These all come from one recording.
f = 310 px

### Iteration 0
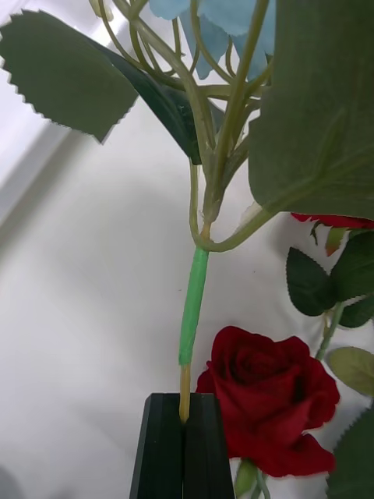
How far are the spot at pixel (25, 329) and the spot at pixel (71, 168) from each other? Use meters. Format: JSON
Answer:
{"answer_m": 0.12}
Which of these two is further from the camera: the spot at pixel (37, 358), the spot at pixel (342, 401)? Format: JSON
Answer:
{"answer": "spot at pixel (342, 401)"}
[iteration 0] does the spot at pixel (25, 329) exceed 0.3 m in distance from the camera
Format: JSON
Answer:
{"answer": false}

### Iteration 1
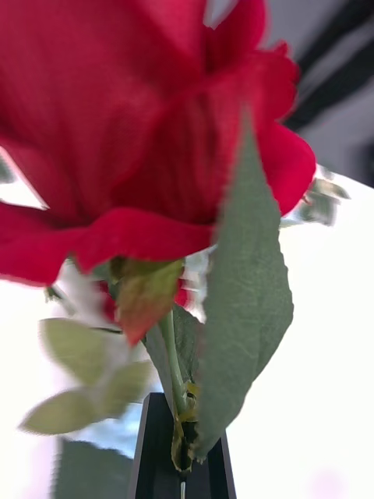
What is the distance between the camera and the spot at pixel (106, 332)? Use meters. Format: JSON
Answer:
{"answer_m": 0.28}
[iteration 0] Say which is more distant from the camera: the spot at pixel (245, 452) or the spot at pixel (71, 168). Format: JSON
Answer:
{"answer": "spot at pixel (71, 168)"}

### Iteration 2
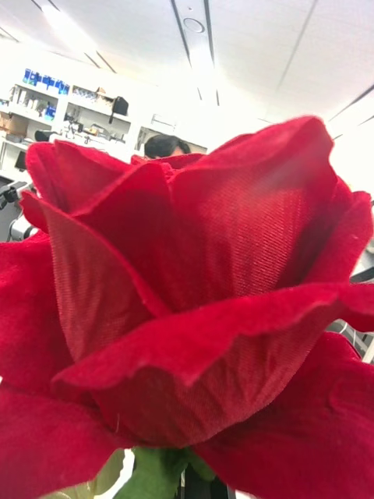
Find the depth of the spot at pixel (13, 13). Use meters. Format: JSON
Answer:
{"answer_m": 4.80}
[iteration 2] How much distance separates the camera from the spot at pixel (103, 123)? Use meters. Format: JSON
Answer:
{"answer_m": 5.73}
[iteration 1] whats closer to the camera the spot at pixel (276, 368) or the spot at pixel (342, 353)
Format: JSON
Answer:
{"answer": "spot at pixel (276, 368)"}
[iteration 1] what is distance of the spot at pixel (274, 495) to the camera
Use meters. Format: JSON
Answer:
{"answer_m": 0.34}
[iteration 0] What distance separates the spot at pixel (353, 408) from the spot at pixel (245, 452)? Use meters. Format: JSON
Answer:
{"answer_m": 0.13}
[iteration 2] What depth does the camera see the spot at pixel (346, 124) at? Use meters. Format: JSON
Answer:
{"answer_m": 4.58}
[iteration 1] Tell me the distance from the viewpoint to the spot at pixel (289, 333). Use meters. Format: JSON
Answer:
{"answer_m": 0.40}
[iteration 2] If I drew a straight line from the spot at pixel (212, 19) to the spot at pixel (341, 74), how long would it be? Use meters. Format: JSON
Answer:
{"answer_m": 1.59}
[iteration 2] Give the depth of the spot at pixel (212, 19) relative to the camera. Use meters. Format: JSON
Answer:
{"answer_m": 3.29}
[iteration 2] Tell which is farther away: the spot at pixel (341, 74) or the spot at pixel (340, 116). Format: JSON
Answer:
{"answer": "spot at pixel (340, 116)"}
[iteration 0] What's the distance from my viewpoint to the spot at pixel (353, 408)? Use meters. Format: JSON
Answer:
{"answer_m": 0.25}
